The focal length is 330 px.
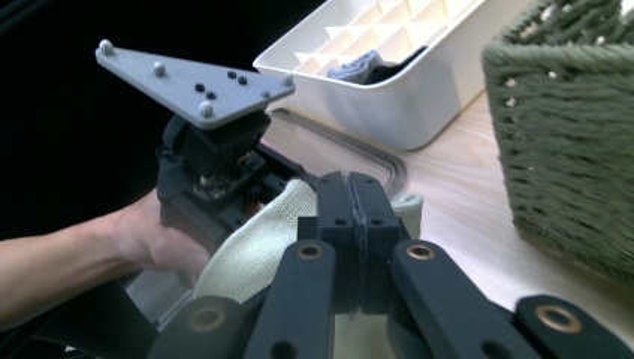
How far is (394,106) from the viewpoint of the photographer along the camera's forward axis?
246 mm

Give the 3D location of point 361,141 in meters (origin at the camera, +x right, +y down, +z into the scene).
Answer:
(0.045, -0.037, 0.327)

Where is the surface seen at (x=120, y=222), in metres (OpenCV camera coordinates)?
(-0.136, 0.030, 0.224)

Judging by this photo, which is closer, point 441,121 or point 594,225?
point 594,225

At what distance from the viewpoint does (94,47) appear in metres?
0.97

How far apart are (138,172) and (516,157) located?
1.23m

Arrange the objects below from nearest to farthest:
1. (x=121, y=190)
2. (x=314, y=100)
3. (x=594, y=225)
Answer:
(x=594, y=225) < (x=314, y=100) < (x=121, y=190)

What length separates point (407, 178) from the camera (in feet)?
0.86

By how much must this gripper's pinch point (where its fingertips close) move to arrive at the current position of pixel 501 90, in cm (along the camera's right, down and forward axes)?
(6.5, -4.1, 1.6)

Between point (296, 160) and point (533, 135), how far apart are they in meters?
0.26

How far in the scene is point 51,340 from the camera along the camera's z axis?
0.37 meters

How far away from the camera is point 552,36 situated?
13.7 cm

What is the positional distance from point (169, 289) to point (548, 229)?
152.1 centimetres

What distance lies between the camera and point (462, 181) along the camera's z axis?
9.21 inches

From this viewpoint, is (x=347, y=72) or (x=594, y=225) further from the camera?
(x=347, y=72)

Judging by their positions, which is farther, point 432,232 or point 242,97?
point 432,232

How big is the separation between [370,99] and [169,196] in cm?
15.9

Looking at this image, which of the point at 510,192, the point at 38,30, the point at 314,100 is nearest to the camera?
the point at 510,192

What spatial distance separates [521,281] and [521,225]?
32 millimetres

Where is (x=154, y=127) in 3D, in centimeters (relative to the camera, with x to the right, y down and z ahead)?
(-56.6, -17.7, 113.3)

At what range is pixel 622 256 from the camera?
140 mm

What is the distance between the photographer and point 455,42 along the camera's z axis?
9.52 inches

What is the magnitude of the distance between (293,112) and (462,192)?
283 millimetres

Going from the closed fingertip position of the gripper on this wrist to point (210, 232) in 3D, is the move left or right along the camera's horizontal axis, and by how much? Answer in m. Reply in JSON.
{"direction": "left", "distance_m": 0.063}

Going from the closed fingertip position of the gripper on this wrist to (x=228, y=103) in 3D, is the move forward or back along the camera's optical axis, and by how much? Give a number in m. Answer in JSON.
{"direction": "forward", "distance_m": 0.039}

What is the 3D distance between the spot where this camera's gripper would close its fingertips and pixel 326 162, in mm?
225

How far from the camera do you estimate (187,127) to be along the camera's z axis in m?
0.16
